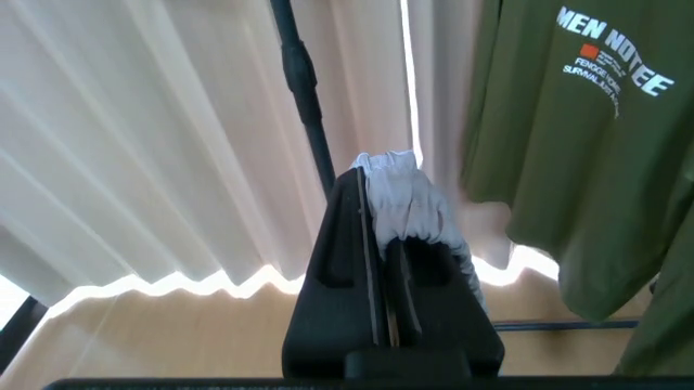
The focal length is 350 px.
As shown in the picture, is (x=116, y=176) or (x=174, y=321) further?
(x=174, y=321)

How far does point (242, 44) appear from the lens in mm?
608

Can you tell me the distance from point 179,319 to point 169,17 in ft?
3.052

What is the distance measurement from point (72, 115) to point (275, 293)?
0.715m

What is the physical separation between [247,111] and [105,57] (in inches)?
9.58

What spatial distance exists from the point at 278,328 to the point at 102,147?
65.7 cm

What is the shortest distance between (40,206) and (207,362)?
59.6 centimetres

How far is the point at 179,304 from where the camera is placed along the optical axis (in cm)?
116.4

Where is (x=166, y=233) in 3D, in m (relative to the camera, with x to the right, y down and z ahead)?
(-0.458, 0.102, 0.917)

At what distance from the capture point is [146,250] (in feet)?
3.235

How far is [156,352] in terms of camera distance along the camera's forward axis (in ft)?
3.488

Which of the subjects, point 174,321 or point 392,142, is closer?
point 392,142

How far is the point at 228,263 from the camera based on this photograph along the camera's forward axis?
1.001 m

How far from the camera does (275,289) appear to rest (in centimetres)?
112.7

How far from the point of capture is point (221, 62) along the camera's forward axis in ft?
1.981

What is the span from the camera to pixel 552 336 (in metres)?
0.876

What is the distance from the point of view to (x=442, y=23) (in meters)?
0.530

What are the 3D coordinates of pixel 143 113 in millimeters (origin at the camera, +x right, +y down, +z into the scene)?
(-374, -153, 662)

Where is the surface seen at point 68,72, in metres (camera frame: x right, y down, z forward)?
(-0.479, -0.214, 0.614)

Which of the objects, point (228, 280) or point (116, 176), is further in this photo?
point (228, 280)

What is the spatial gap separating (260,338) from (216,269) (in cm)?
24.1
